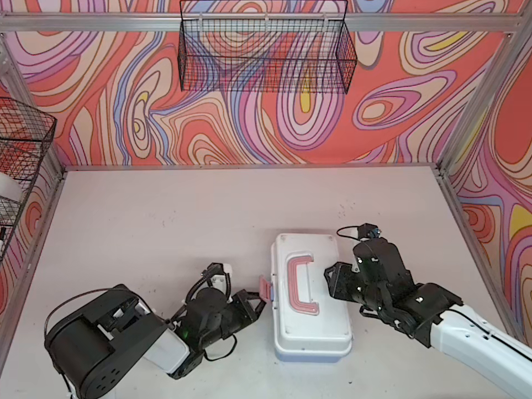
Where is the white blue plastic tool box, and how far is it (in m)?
(311, 324), 0.790 m
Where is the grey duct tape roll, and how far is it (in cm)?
(1, 184), 75.1 cm
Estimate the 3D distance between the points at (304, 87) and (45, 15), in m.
0.650
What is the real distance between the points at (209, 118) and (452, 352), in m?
0.839
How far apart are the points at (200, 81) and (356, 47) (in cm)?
40.2
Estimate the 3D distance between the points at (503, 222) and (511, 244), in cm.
5.9
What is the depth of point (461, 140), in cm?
119.3
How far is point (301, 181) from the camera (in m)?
1.256
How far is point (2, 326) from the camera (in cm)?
95.9
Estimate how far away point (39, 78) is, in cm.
104.1
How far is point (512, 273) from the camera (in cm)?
98.7
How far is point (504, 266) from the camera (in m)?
1.021
